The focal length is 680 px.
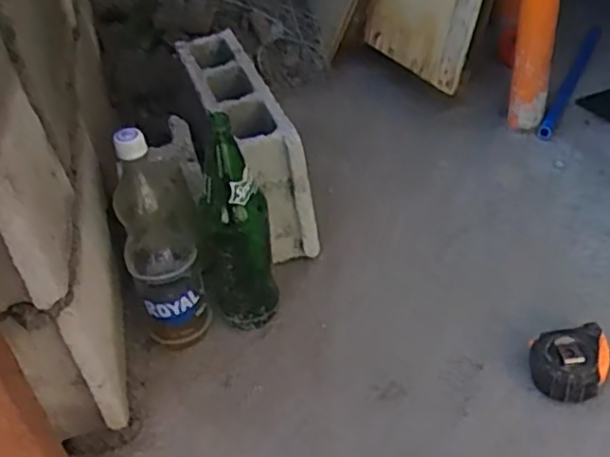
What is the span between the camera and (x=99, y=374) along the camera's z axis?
0.681 meters

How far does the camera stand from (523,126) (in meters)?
1.180

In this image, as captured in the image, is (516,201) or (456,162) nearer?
(516,201)

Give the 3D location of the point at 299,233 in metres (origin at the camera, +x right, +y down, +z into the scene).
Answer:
(-0.007, 0.007, 0.956)

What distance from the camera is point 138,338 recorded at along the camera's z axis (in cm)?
88.6

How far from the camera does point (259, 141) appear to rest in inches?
34.63

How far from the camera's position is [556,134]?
1.172 m

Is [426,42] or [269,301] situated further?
[426,42]

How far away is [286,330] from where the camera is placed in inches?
34.90

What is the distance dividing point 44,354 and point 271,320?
0.319m

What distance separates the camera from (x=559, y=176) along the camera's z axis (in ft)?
3.589

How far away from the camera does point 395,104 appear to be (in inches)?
52.50

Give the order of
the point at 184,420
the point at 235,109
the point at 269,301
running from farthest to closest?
the point at 235,109 → the point at 269,301 → the point at 184,420

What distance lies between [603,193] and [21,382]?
86.5cm

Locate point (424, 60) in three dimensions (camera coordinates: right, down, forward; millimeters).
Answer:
(216, -303, 1229)

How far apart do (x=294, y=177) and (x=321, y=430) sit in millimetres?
326

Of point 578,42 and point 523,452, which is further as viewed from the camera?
point 578,42

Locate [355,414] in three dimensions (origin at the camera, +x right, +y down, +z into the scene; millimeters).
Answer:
(58, 212, 773)

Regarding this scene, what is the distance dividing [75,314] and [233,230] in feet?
0.731

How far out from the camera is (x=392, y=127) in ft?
4.193

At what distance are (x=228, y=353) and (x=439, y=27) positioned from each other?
2.274 ft

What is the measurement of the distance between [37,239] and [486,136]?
2.808 feet

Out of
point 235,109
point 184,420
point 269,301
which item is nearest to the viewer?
point 184,420
